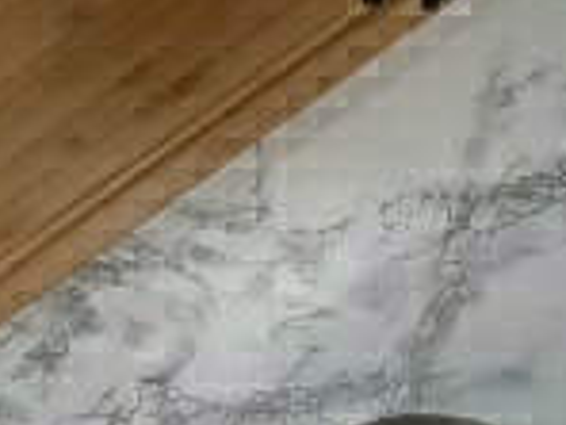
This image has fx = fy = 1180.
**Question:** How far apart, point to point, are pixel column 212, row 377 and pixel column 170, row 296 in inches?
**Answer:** 1.6 inches.

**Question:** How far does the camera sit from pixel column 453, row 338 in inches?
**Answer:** 20.7 inches.

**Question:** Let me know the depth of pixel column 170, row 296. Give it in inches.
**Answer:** 20.2 inches.

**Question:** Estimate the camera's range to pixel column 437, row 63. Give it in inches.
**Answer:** 20.7 inches.

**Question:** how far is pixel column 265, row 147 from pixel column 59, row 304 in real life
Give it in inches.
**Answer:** 4.5 inches.

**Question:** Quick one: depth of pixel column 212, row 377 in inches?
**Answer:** 20.3 inches.

